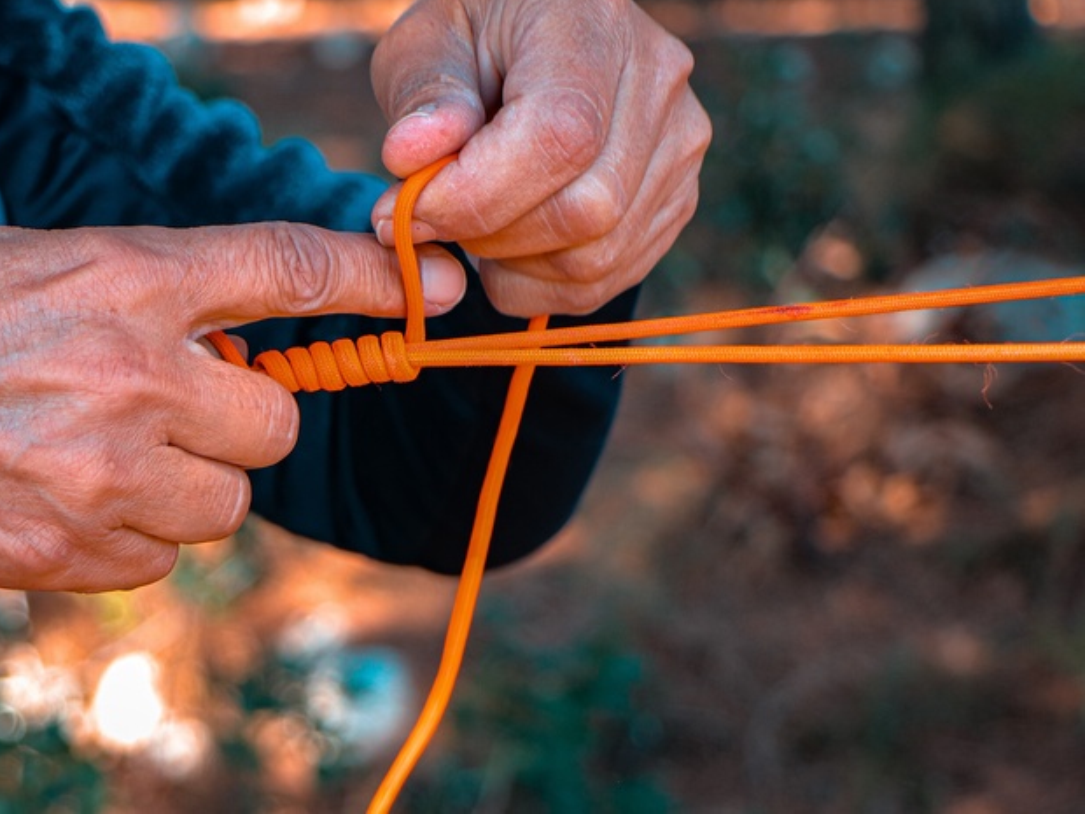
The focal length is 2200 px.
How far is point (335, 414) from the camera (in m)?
0.92
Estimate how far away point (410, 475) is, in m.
0.90
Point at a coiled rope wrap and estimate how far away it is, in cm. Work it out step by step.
Location: (331, 363)
Edge pixels: (219, 354), (417, 368)
Span in pixels = sqrt((417 - 219)^2 + (368 - 354)^2) = 198 px
Actual span ≈ 7.1 cm
Depth = focal length * actual span / span in pixels = 2200 * 7.1 / 198 = 78.9 cm
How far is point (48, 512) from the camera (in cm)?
69.7
